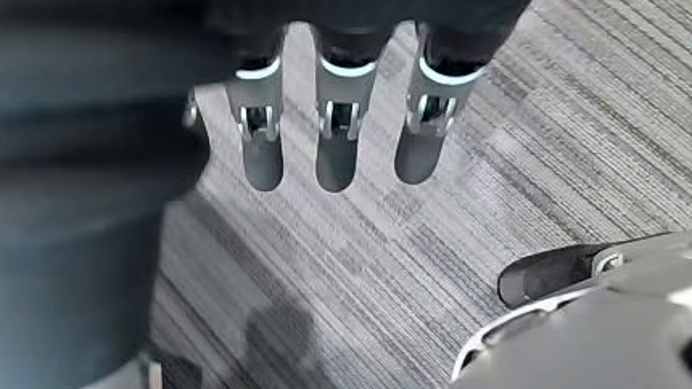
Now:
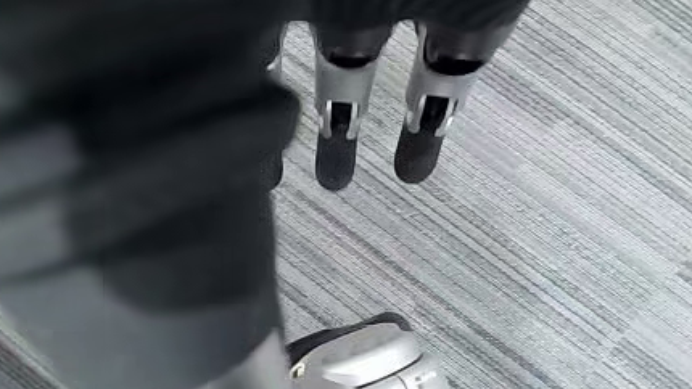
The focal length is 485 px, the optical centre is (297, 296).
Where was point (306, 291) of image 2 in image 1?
[560, 197]
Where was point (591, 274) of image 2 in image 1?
out of view
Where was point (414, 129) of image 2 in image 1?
on the gripper
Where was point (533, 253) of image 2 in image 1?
out of view
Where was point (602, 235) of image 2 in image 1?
out of view
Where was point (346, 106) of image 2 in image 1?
on the gripper
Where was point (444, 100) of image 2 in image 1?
on the gripper
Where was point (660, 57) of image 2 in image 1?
out of view
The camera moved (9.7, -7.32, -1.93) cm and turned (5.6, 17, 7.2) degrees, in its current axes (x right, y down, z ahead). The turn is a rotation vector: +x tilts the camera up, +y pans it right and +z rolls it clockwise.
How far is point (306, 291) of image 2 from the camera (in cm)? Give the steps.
In image 1: (560, 197)
Lens distortion: small
Corrected for the turn = (560, 197) rotated by (-5.6, -17, -7.2) degrees = (383, 233)
Shift in x = 383 - 306 = 77 px
Pixels from centre = 383 - 297 = 86 px
Depth = (focal length · move right - pixels from centre · move ahead) / shift = (485 · 9.7 - 86 · (-1.93)) / 77 = (4704.5 - (-165.98)) / 77 = 4870.48 / 77 = 63.3 cm
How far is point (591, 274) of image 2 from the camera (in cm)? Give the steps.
In image 1: out of view, so can't triangulate
Depth ≈ 61.2 cm
